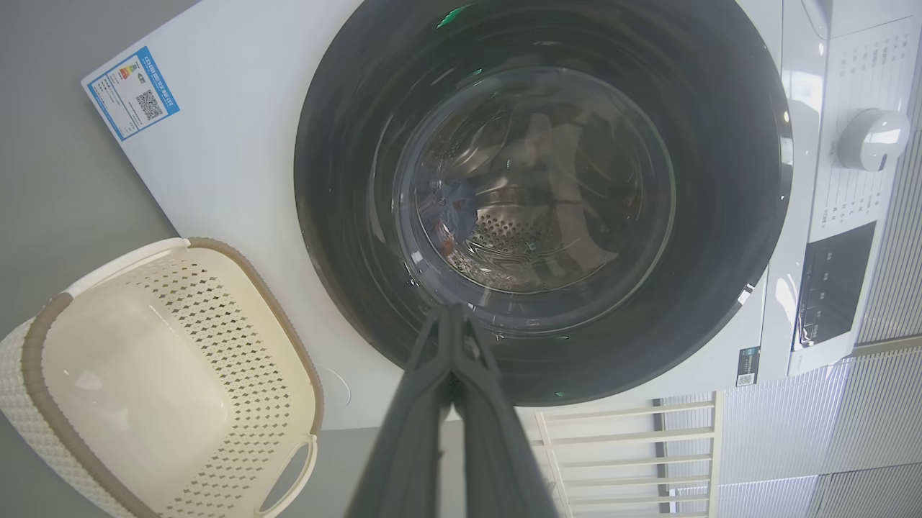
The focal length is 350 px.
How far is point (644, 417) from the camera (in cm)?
135.7
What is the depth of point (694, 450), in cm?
139.4
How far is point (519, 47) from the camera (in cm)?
29.4
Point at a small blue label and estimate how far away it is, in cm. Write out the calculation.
Position in the image: (132, 96)
Opposite edges: (116, 65), (150, 125)
Apparent span = √((150 - 116)² + (125 - 65)²) = 69 px
Real span ≈ 6.9 cm
Depth = focal length · real span / apparent span = 350 · 6.9 / 69 = 35.0 cm
